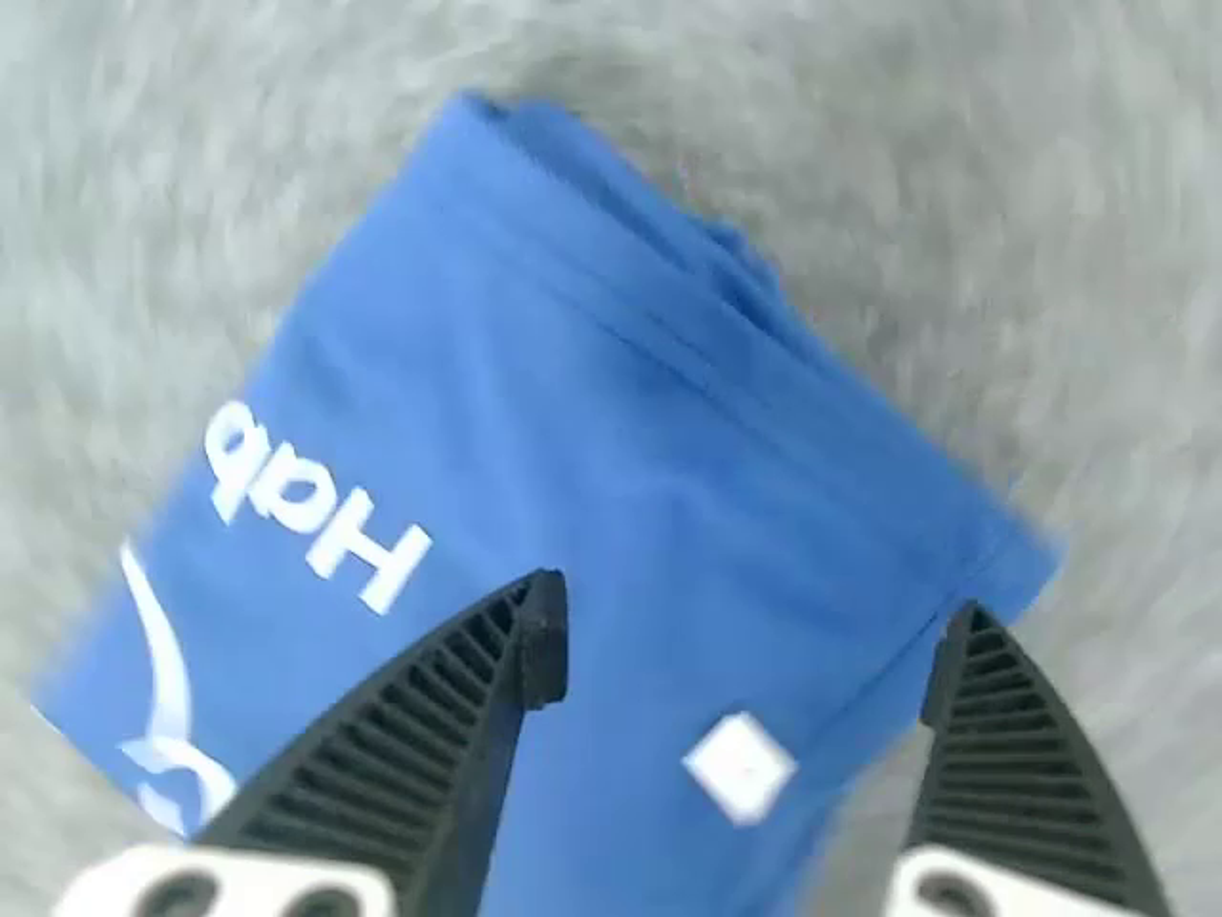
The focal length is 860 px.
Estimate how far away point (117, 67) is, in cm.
18.5
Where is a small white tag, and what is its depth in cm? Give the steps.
Pixel: (741, 767)
Edge pixels: (706, 733), (773, 801)
Span in pixels = √((773 - 706)² + (801 - 733)²) = 95 px
True span ≈ 2.0 cm
Depth = focal length × true span / span in pixels = 860 × 2.0 / 95 = 18.1 cm
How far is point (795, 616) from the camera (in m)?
0.18
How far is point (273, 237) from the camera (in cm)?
18.8
